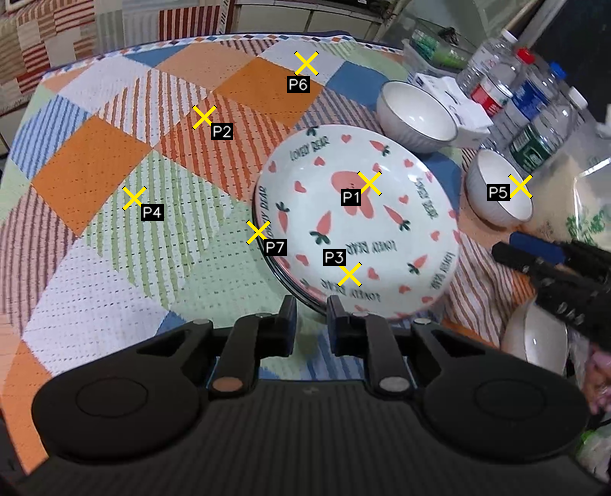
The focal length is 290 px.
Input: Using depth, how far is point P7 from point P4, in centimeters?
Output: 14.2 cm
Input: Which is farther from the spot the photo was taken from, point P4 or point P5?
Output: point P5
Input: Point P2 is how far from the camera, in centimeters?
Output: 30.7 cm
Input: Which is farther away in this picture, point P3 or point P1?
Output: point P1
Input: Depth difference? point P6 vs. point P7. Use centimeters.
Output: 20.4 cm
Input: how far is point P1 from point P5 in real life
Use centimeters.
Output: 26.3 cm
